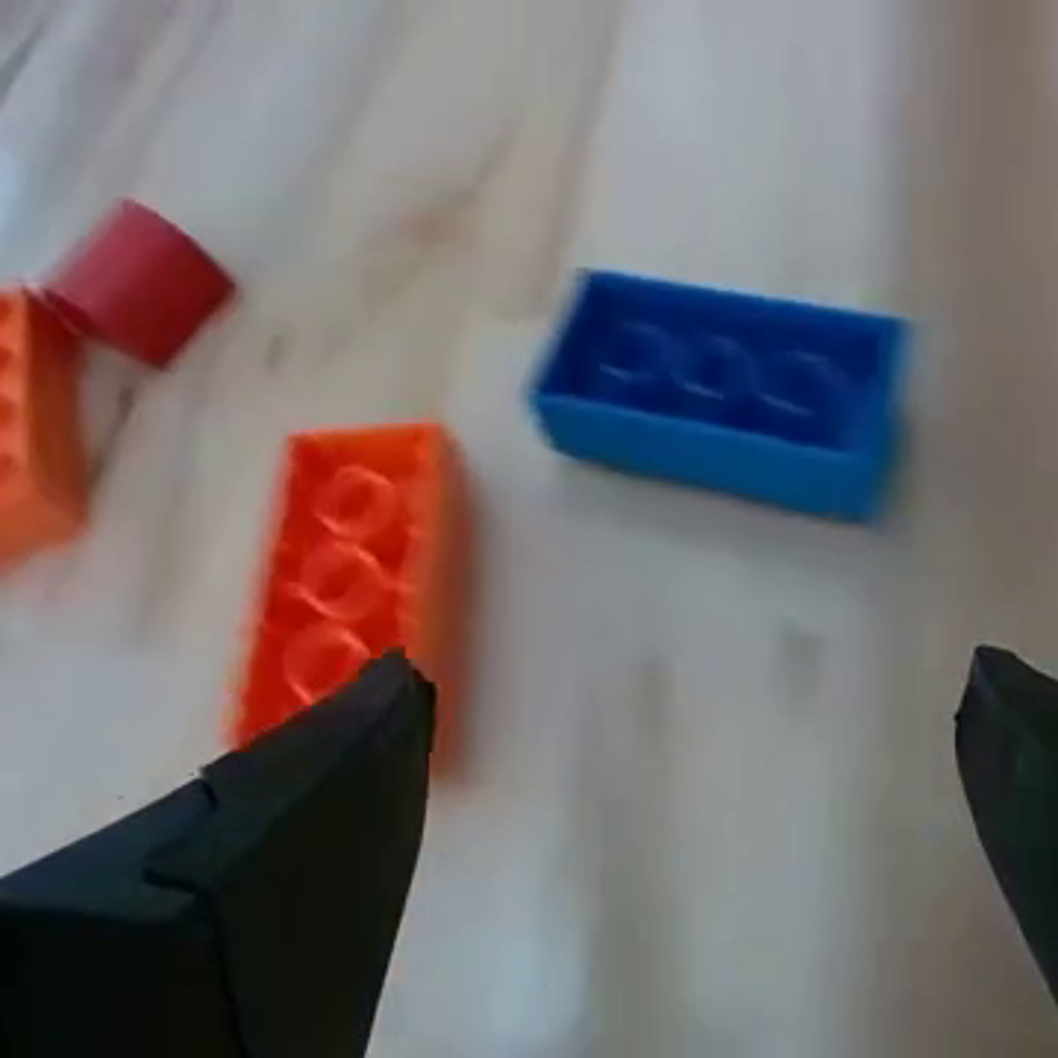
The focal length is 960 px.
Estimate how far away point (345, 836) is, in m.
0.079
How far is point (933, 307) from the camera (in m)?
0.198
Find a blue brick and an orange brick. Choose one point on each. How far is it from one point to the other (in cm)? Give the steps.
Blue brick: pixel (718, 389), depth ≈ 17.4 cm
Orange brick: pixel (336, 577), depth ≈ 16.9 cm
Difference in the image plane ≈ 7.6 cm
Depth difference = 17.4 − 16.9 = 0.5 cm
Straight-line distance = √(difference in the image plane² + depth difference²) = √(7.6² + 0.5²) = 7.6 cm
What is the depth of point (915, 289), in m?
0.202
